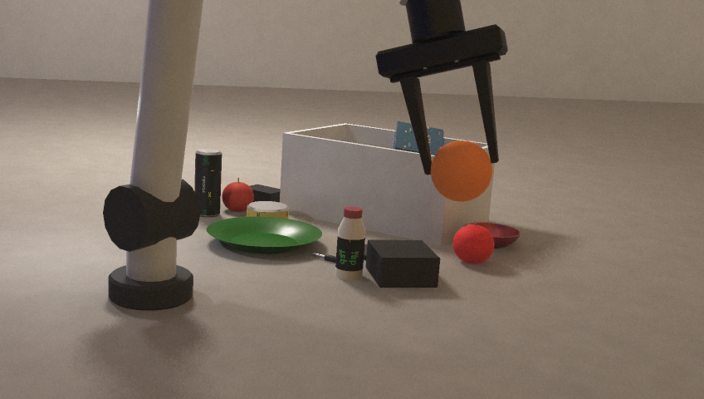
the bottle seen at (350, 245) z distance from camera (centimeters):
132
further back: the plate seen at (264, 233) or the box seen at (402, 263):
plate
distance from the surface at (211, 200) to the surface at (171, 265) (centimeters):
50
the can seen at (208, 181) distance from lens (centimeters):
165
the surface at (211, 200) depth value (centimeters):
166
the surface at (4, 135) depth from viewpoint (centimeters):
247
nearer of the surface at (447, 148) and the surface at (439, 141):
surface at (447, 148)
